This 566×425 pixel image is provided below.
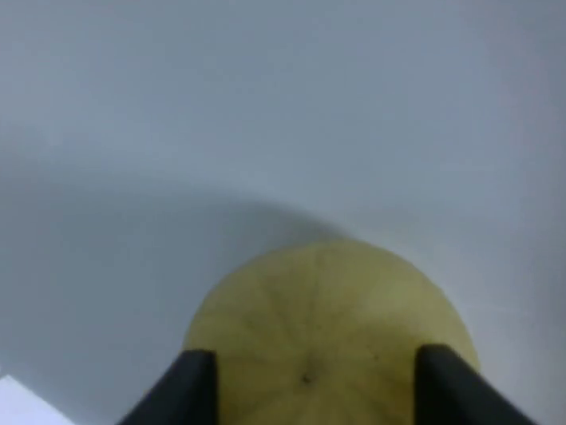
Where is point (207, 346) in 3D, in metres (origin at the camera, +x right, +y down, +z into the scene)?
(-0.013, 0.023, 0.124)

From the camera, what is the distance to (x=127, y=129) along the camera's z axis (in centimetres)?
16.5

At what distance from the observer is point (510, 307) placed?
0.484ft

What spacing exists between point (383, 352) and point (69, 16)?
106 millimetres

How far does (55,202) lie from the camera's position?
0.558 ft

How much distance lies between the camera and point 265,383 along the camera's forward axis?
116 millimetres

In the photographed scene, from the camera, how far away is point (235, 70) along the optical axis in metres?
0.158

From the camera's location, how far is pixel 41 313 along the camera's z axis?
0.565ft

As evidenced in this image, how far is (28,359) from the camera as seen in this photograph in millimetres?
174

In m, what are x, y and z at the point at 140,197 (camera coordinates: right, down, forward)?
(-0.032, -0.003, 0.165)

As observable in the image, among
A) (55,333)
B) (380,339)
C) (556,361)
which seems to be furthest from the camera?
(55,333)

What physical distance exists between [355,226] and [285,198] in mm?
16

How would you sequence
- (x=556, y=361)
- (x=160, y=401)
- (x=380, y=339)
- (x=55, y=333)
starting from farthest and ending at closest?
(x=55, y=333), (x=556, y=361), (x=380, y=339), (x=160, y=401)

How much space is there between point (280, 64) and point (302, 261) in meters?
0.049

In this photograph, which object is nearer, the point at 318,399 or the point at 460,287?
the point at 318,399

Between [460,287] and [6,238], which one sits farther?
[6,238]

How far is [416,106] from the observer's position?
0.492 ft

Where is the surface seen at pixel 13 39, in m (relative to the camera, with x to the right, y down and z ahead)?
(-0.063, -0.041, 0.171)

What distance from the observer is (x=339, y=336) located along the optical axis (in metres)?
0.118

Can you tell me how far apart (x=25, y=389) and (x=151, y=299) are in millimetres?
40

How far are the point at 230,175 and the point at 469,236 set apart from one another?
0.173 ft

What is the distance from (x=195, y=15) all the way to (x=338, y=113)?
1.53 inches
